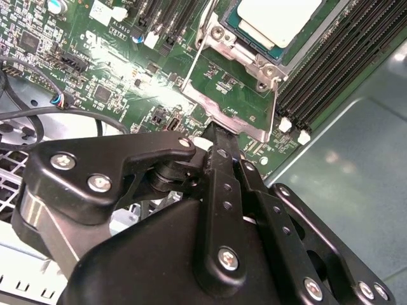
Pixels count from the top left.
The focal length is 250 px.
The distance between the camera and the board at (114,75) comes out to 190 mm.
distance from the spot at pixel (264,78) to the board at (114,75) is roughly 113 mm
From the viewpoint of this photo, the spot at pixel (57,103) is 182 mm away.
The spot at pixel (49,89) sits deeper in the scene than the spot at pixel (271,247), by 117 mm.
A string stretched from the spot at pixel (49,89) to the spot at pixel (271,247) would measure 199 mm.
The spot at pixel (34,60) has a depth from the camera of 184 mm.
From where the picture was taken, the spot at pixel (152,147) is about 98 mm away.
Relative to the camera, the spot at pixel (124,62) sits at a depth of 185 mm.
